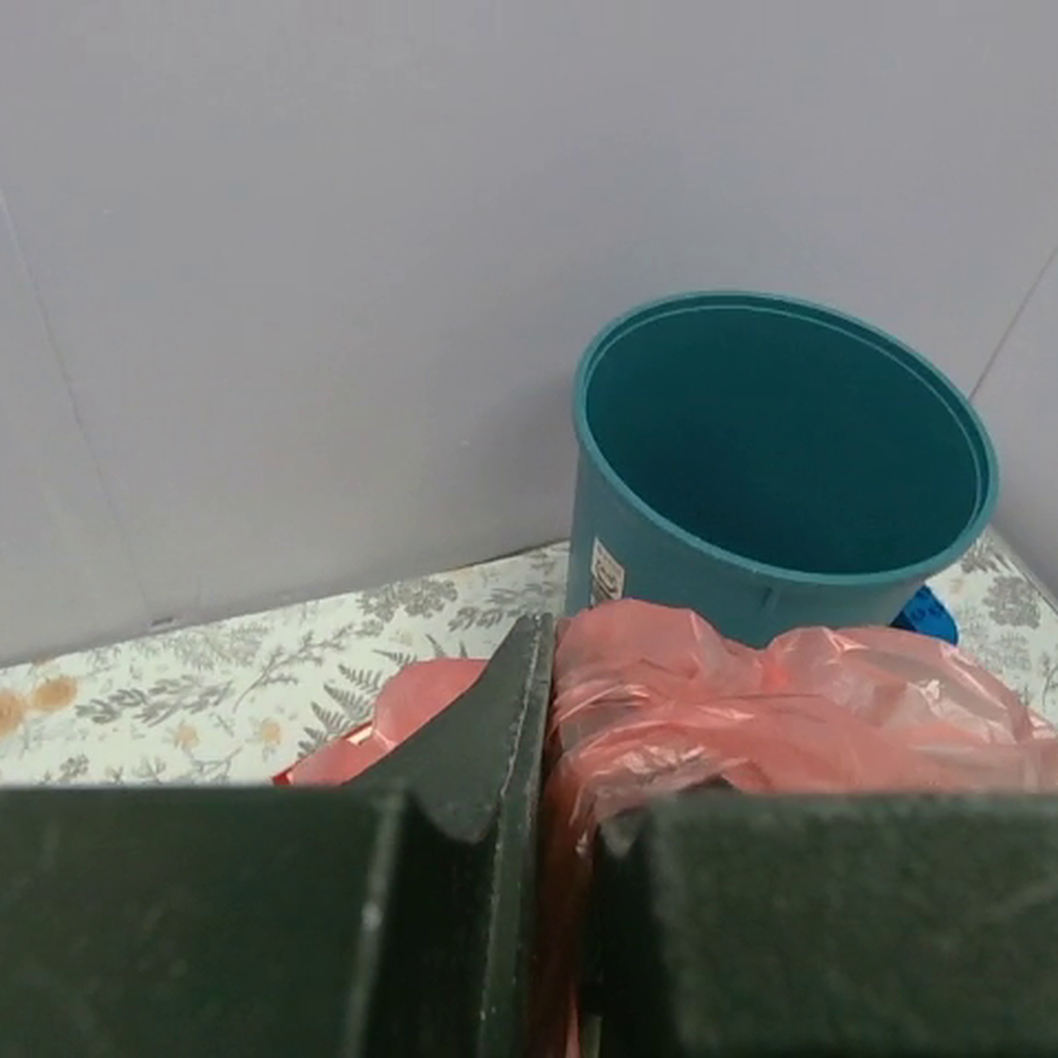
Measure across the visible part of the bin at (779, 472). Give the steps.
True size: about 23.5 cm
Opposite edges: (577, 462), (998, 479)
Apparent size = sqrt((998 - 577)^2 + (479 - 462)^2) = 421 px
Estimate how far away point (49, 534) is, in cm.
57.8
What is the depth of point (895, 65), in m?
0.56
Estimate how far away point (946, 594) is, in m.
0.79
